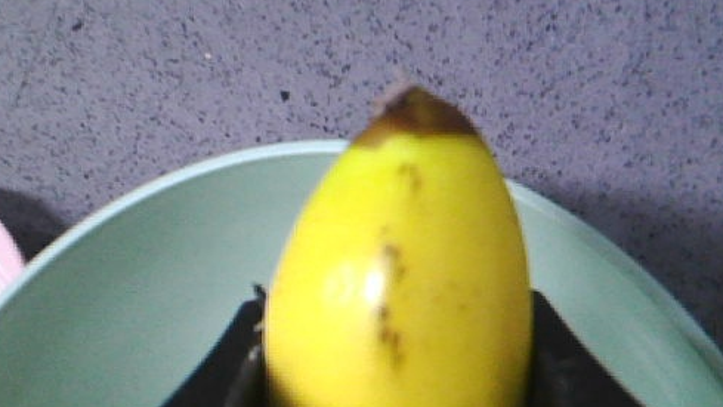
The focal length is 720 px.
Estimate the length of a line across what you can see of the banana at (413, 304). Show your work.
Real size ≈ 3.5 cm
Edge pixels: (268, 304), (531, 304)
Apparent size = 531 − 268 = 263 px
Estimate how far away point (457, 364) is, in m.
0.09
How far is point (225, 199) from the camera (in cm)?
19.0
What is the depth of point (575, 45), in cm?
28.2
